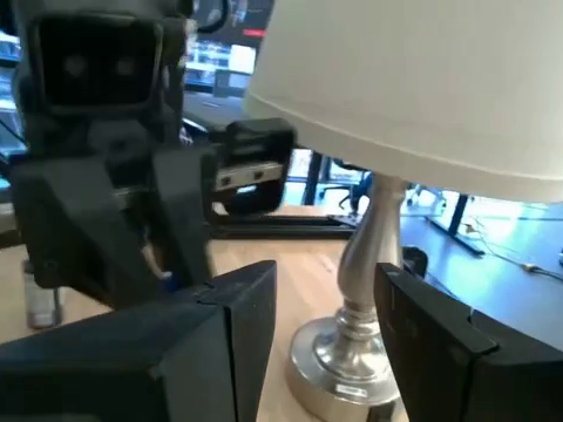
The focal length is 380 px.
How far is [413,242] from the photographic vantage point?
3.043 m

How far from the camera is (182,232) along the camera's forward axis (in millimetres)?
137

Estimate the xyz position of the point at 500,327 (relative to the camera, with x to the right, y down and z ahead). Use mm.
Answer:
(39, 21, 67)

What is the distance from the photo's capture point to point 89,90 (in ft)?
0.499

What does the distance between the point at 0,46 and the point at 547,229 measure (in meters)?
5.133

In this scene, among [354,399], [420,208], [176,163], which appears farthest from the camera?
[420,208]

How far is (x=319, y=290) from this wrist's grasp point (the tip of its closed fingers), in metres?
0.467

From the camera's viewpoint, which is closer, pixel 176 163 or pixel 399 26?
pixel 176 163

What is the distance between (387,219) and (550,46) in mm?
173

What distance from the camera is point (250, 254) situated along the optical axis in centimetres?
63.5

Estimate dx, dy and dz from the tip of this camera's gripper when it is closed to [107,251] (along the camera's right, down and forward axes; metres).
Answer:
(-0.070, -0.006, 0.015)

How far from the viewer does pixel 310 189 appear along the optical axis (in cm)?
280.9

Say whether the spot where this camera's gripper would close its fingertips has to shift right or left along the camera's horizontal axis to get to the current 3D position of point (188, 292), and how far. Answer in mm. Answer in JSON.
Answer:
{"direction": "left", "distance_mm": 34}

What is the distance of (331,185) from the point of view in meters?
3.552

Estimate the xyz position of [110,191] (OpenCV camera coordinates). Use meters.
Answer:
(-0.060, -0.007, 0.137)

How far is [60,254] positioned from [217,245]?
51.5cm

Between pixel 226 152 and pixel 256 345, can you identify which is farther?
pixel 226 152

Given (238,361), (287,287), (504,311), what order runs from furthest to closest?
(504,311) > (287,287) > (238,361)

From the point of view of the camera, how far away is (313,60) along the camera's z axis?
0.710ft

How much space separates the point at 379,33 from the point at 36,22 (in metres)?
0.151

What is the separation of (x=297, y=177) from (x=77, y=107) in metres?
3.253

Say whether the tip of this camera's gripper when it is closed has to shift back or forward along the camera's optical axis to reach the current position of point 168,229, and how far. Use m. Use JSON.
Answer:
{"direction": "forward", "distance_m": 0.029}

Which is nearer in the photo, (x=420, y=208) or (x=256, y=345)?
(x=256, y=345)

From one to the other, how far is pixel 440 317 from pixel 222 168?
0.451ft

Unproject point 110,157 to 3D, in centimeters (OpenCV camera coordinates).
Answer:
(-6.8, -2.1, 15.4)

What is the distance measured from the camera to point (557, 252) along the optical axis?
313.8cm

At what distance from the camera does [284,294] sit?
21.12 inches
